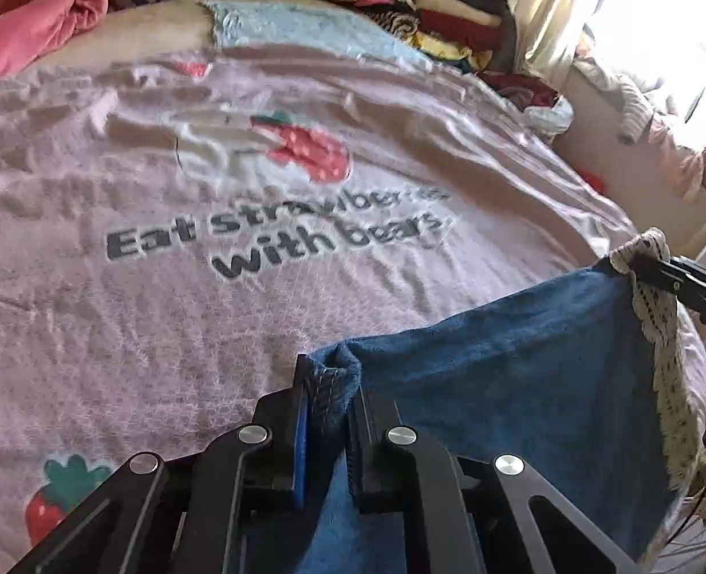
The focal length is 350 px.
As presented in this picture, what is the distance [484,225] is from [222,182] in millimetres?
213

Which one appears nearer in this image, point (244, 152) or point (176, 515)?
point (176, 515)

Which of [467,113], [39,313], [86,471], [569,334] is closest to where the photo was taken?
[86,471]

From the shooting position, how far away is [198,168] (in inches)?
8.62

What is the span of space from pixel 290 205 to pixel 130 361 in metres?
0.136

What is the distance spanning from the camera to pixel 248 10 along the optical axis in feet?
2.499

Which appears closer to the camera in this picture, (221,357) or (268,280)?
(221,357)

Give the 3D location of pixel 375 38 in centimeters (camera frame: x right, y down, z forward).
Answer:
(7.6, -67.3, 78.3)

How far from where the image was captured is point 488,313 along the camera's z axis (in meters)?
0.158

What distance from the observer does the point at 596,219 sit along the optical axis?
34.2 centimetres

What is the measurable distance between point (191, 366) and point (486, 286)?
193mm

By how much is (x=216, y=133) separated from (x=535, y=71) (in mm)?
1763

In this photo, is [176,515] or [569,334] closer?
[176,515]

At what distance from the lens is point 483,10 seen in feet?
4.184

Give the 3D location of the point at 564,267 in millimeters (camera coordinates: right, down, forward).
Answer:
(190, -16, 273)

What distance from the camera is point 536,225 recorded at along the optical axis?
0.300m

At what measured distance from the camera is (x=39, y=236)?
146 millimetres

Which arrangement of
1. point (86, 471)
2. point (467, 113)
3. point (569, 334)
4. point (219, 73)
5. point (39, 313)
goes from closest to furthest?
point (86, 471)
point (39, 313)
point (569, 334)
point (219, 73)
point (467, 113)

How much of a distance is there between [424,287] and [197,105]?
0.253 metres

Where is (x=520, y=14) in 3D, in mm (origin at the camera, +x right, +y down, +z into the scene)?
(885, -1357, 1222)

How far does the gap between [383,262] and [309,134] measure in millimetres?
148

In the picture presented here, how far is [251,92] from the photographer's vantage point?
1.001ft

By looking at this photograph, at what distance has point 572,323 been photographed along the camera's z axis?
0.170 meters
